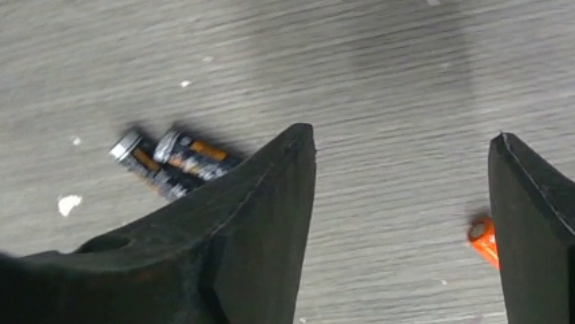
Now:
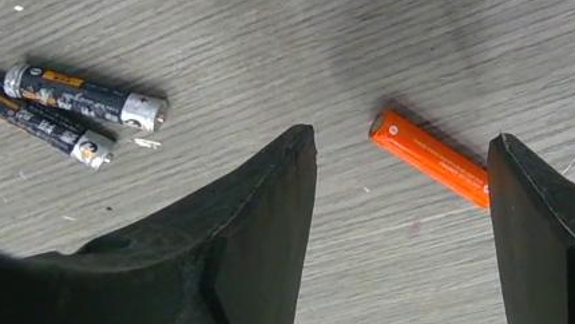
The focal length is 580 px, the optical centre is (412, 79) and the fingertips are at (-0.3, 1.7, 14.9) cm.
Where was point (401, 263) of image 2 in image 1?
out of view
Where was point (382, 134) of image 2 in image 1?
[481, 241]
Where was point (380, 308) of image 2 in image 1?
out of view
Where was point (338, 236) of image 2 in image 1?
[405, 319]
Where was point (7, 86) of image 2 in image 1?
[158, 151]
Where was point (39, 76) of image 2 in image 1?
[188, 146]
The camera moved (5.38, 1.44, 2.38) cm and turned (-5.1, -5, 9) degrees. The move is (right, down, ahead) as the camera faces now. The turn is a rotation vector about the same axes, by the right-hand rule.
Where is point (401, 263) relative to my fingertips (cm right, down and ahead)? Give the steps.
Match in image 1: out of view, so can't triangulate
Estimated depth: about 20.2 cm
Right of the camera = (x - centre x) * depth / focal length = (401 - 412) * 20.2 / 580 = -0.4 cm
Down from the camera = (y - centre y) * depth / focal length = (263 - 79) * 20.2 / 580 = 6.4 cm
Offset = (right, down, depth) - fingertips = (-0.4, 6.4, 20.2) - (-0.3, 1.7, 14.9) = (-0.1, 4.7, 5.3) cm
Would the fingertips close on that exact spot? no
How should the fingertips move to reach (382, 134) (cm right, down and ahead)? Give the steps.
Match in image 1: (481, 241)
Lens distortion: small
With the camera's turn undone = (481, 241) rotated by (5.1, 5, -9) degrees = (551, 172)
Shift in x = 551 - 382 = 169 px
Pixels from centre = 551 - 412 = 139 px
Depth = (focal length * move right - pixels from centre * move ahead) / shift = (580 * 5.38 - 139 * 2.38) / 169 = (3120.4 - 330.82) / 169 = 2789.58 / 169 = 16.5 cm
Right of the camera = (x - centre x) * depth / focal length = (382 - 412) * 16.5 / 580 = -0.9 cm
Down from the camera = (y - centre y) * depth / focal length = (134 - 79) * 16.5 / 580 = 1.6 cm
Offset = (right, down, depth) - fingertips = (-0.9, 1.6, 16.5) - (-0.3, 1.7, 14.9) = (-0.6, -0.1, 1.6) cm
Would the fingertips close on that exact spot? maybe
